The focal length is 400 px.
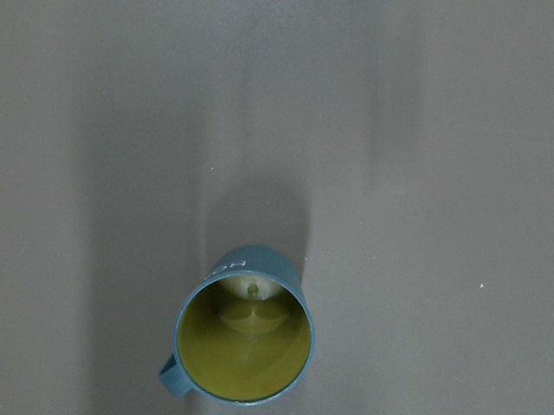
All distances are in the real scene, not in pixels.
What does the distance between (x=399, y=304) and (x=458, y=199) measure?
9.8 centimetres

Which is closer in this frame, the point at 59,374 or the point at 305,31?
the point at 305,31

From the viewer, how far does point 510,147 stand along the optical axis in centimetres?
31.9

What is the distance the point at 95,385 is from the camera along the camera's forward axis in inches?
13.27

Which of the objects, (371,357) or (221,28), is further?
(371,357)

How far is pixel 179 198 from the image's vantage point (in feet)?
1.058

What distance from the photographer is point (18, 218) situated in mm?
324

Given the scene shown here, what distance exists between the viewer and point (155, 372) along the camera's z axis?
336mm

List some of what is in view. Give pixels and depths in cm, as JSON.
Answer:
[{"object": "cup", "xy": [242, 346], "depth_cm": 31.0}]

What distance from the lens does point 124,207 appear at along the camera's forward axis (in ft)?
1.060

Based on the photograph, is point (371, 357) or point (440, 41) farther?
point (371, 357)

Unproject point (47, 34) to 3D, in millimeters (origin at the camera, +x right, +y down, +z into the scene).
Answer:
(-180, -134, 310)

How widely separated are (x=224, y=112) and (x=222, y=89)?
0.059 feet

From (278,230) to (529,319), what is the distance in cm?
22.2

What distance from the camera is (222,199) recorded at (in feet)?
1.059

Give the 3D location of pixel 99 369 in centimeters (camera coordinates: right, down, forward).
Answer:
(-15.0, 13.8, 33.6)

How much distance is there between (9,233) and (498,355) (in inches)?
16.42

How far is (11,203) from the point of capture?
32.3 cm
